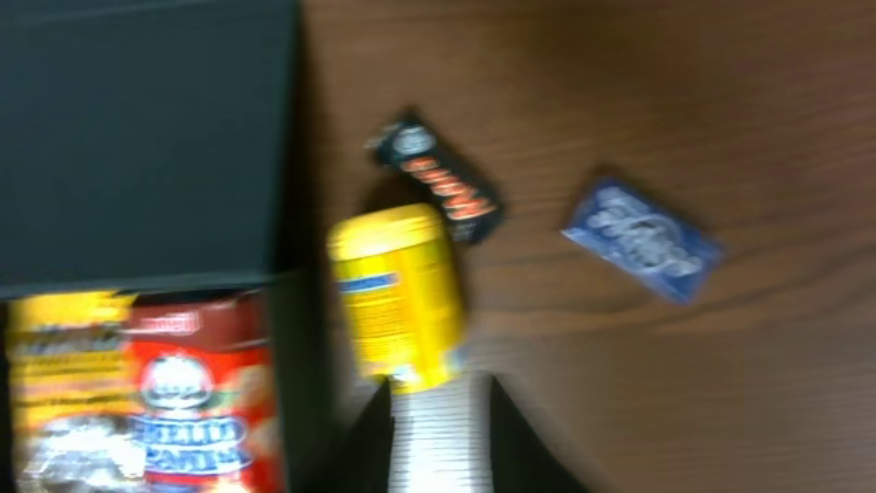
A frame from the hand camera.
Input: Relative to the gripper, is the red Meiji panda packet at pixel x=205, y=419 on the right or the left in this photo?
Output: Left
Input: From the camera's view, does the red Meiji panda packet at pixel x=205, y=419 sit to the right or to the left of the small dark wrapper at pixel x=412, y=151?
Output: Left
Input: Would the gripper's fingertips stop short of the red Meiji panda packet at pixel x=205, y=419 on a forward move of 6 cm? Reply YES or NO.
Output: YES
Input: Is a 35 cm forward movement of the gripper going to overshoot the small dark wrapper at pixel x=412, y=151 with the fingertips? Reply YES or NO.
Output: YES
